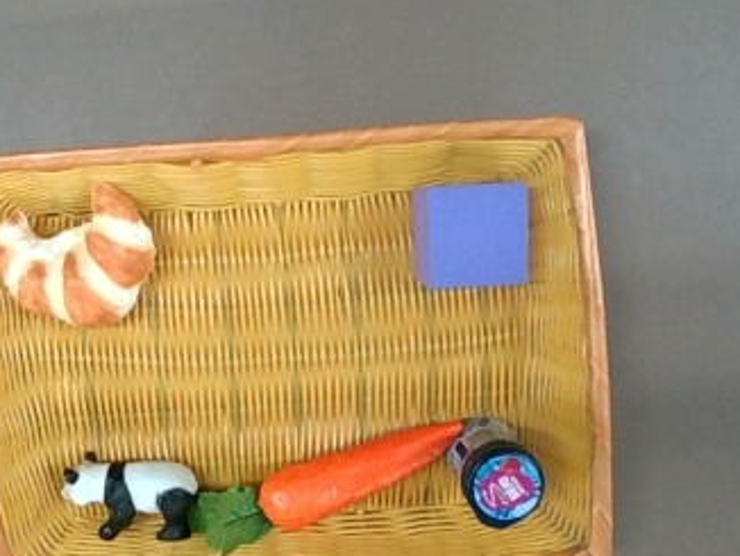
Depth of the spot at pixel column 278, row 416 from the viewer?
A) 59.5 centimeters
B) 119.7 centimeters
A)
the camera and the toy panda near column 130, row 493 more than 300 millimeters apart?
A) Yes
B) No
A)
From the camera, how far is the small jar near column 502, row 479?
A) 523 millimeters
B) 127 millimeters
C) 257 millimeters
A)
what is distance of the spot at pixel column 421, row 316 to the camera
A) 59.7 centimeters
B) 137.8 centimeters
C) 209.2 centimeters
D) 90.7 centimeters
A)
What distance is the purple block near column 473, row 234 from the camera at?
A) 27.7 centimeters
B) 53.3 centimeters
B)
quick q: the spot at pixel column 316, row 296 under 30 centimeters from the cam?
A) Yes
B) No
B)
